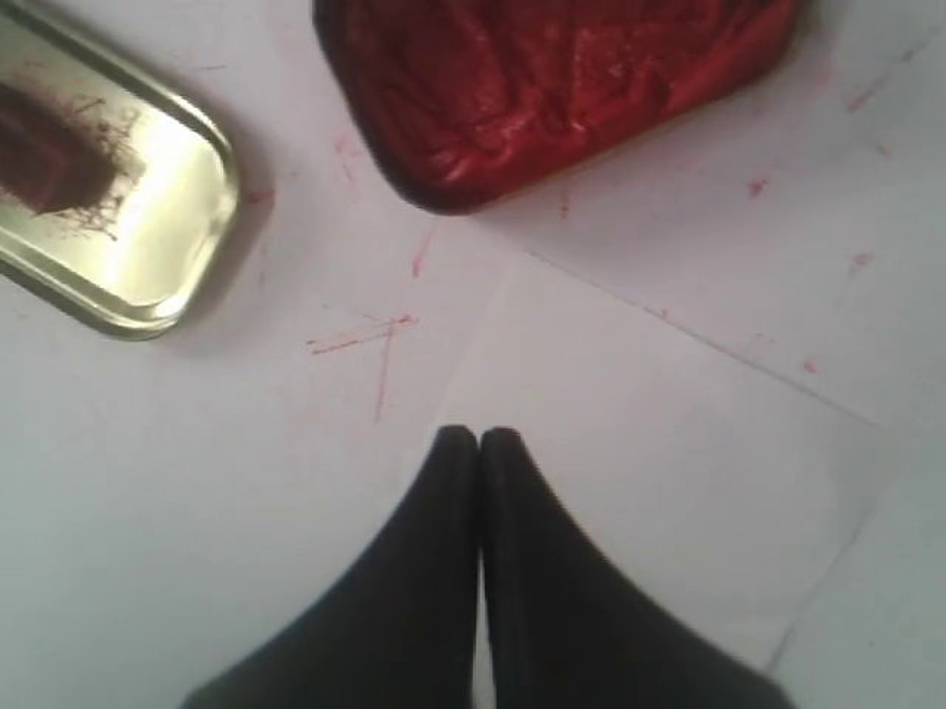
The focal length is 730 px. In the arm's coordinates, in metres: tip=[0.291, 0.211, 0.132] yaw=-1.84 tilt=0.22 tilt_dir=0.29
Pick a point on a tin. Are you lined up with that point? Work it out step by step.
Tin: pixel (546, 74)
Spot straight below the gripper: (514, 364)
Offset right in the image ≈ 0.007 m
Offset up in the image ≈ 0.091 m
Image right, in the arm's axes = (cos(yaw), sin(yaw)) = (cos(-1.84), sin(-1.84)) = (-0.266, -0.964)
Image up, in the arm's axes = (-sin(yaw), cos(yaw)) = (0.964, -0.266)
Move = offset right * image right + offset up * image up = 0.007 * (-0.266, -0.964) + 0.091 * (0.964, -0.266) = (0.086, -0.031) m
New position = tip + move = (0.291, 0.211) + (0.086, -0.031) = (0.377, 0.180) m
Length of the move = sqrt(0.086^2 + (-0.031)^2) = 0.091 m
Lined up (within 0.02 m)? 0.091 >= 0.02, so no
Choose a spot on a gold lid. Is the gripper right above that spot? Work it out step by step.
Gold lid: pixel (163, 282)
Spot straight below the gripper: (514, 364)
Offset right in the image ≈ -0.120 m
Offset up in the image ≈ 0.023 m
Image right, in the arm's axes = (cos(yaw), sin(yaw)) = (cos(-1.84), sin(-1.84)) = (-0.266, -0.964)
Image up, in the arm's axes = (-sin(yaw), cos(yaw)) = (0.964, -0.266)
Move = offset right * image right + offset up * image up = -0.120 * (-0.266, -0.964) + 0.023 * (0.964, -0.266) = (0.054, 0.110) m
New position = tip + move = (0.291, 0.211) + (0.054, 0.110) = (0.345, 0.321) m
Length of the move = sqrt(0.054^2 + 0.110^2) = 0.123 m
Lined up (within 0.02 m)? 0.123 >= 0.02, so no
